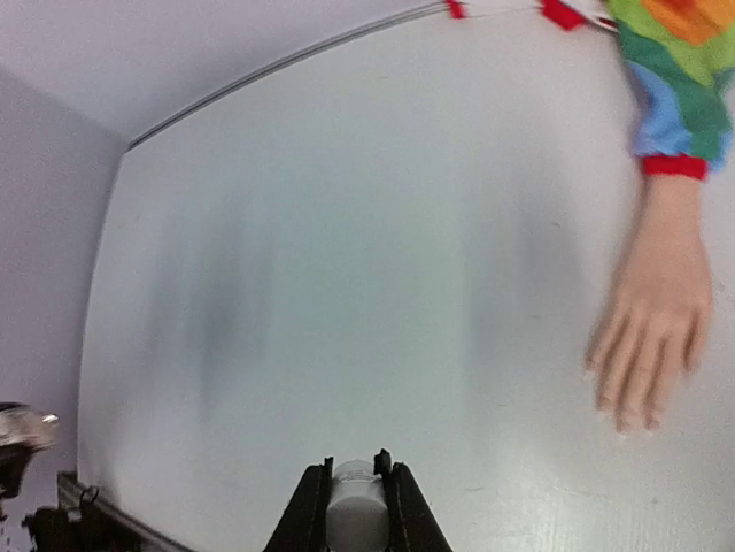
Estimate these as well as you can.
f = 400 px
camera to the surface at <89, 427> longer than camera to the white brush cap @ <354, 506>? -> Yes
camera to the surface at <322, 500> longer than camera to the surface at <145, 353>? -> No
camera to the surface at <636, 444> longer than camera to the surface at <155, 108>? -> No
If you measured straight from the white brush cap @ <354, 506> to the surface at <636, 444> with a ruler, what would you get in cm? Digits only. -> 28.4
